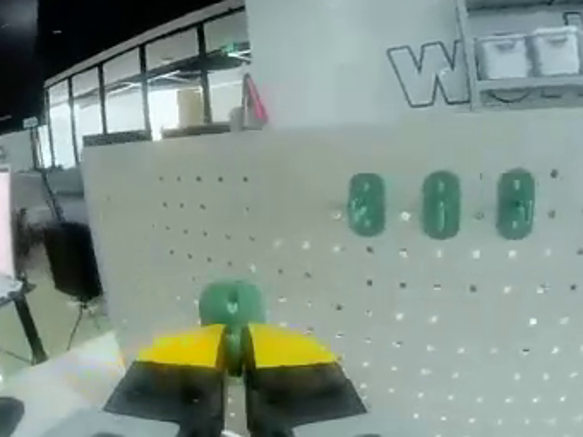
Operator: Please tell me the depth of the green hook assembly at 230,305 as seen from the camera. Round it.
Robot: 13 centimetres
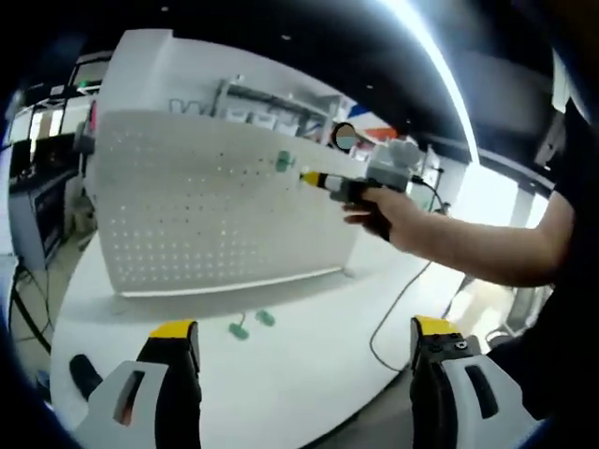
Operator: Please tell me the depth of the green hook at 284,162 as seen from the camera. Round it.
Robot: 39 centimetres
